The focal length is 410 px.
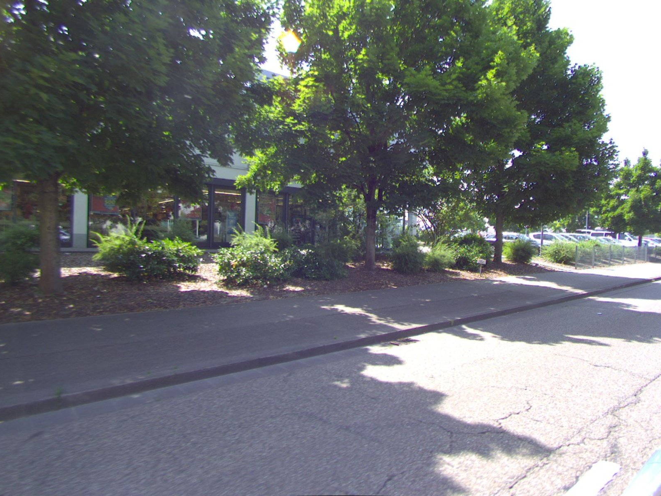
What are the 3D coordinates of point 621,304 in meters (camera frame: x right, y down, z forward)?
(7.20, 1.35, 9.94)

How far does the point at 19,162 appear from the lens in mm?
4524

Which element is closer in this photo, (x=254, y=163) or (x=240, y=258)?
(x=240, y=258)

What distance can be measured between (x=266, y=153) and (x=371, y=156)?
9.42ft

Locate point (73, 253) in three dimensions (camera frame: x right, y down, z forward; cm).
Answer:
(-784, 17, 1278)

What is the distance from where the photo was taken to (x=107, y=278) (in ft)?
31.7

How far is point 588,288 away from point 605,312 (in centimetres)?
367

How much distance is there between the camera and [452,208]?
55.8 ft

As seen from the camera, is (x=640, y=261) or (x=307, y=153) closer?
(x=307, y=153)

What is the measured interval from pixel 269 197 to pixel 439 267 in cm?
871

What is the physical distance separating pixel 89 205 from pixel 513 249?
693 inches

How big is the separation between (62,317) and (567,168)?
15.4 meters

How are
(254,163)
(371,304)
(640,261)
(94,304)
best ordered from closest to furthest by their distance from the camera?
(94,304) < (371,304) < (254,163) < (640,261)

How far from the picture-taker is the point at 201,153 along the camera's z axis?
8404 millimetres

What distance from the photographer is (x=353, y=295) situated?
936 cm

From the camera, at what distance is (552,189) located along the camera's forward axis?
14.9 metres

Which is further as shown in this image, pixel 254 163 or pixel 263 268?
pixel 254 163

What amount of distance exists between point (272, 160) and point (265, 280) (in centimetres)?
365

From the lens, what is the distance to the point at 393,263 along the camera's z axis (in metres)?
14.0

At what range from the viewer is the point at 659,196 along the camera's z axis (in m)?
28.2

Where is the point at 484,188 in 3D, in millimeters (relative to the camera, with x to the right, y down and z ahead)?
(6837, -2544, 17947)

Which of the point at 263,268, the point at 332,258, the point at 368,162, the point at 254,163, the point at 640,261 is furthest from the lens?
the point at 640,261

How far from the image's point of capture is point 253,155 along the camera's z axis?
11.5 m
